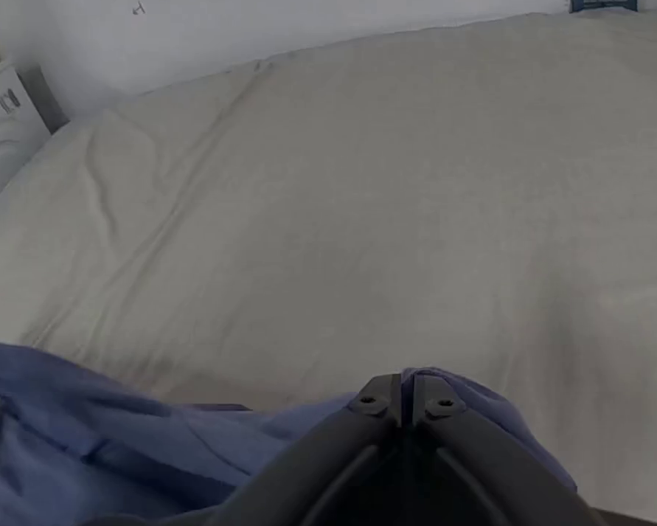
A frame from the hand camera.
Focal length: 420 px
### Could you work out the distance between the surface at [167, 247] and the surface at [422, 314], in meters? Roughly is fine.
0.36 m.

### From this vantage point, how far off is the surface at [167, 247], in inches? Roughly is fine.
22 in.

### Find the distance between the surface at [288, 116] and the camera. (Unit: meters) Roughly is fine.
0.71 m.

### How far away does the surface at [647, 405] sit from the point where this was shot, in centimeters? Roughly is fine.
23 cm.

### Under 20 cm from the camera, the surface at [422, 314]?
Nope.

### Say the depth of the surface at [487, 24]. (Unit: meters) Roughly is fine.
0.77 m.

